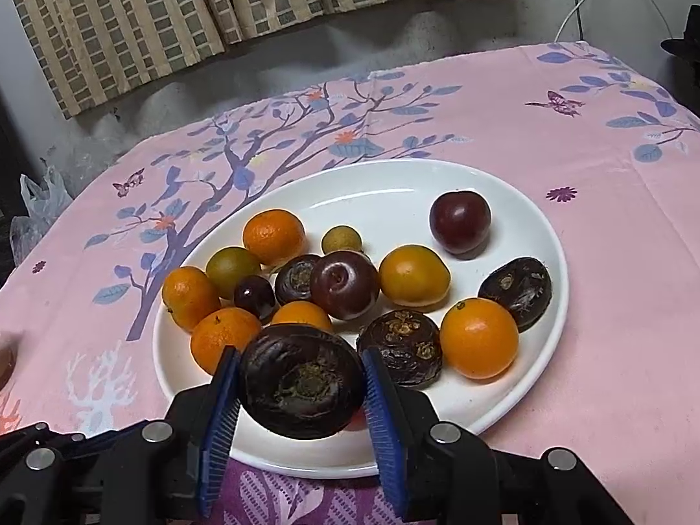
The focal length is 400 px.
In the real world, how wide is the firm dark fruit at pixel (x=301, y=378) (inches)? About 1.3 in across.
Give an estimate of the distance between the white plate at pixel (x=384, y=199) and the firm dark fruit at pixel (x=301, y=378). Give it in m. About 0.238 m, straight-line.
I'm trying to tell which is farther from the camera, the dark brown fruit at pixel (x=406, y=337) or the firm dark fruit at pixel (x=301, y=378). The dark brown fruit is more distant.
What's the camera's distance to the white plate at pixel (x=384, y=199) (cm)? About 31.3 cm from the camera.
